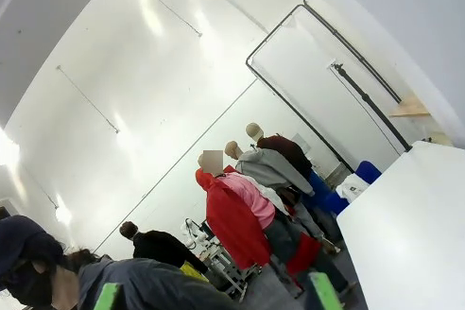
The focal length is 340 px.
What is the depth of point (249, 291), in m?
4.51
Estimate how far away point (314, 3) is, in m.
3.15
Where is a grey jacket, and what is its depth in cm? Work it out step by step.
Position in the image: (265, 164)
Endpoints: (242, 154), (312, 189)
Apparent span = sqrt((312 - 242)^2 + (189 - 154)^2) = 78 px
Physical span ≈ 77.2 cm
Depth = focal length * physical span / apparent span = 340 * 77.2 / 78 = 336.5 cm
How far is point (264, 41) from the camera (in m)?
3.33
